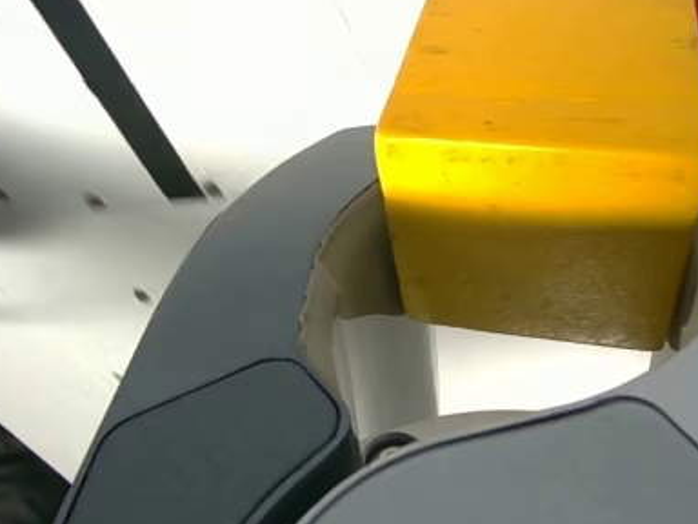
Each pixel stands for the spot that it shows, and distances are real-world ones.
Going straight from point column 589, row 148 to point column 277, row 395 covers 4.5 centimeters.
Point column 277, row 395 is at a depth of 7.5 centimeters.
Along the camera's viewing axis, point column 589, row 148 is 8.0 centimeters out.
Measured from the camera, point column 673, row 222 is 8.3 centimeters away.
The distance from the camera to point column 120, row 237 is 34.6 centimeters.
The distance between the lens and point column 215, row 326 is 8.4 centimeters.
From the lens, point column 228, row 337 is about 8.3 centimeters away.
